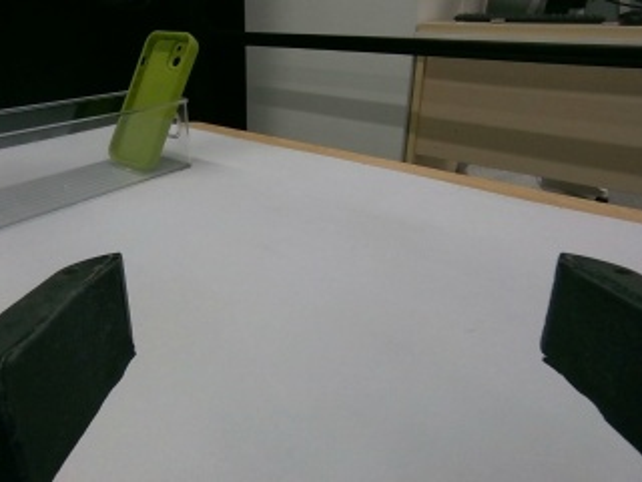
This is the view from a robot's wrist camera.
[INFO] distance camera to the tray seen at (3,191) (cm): 33.8
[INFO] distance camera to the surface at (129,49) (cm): 126.4
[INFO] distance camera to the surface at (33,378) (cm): 5.9
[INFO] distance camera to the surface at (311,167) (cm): 49.4
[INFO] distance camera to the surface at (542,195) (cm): 48.8
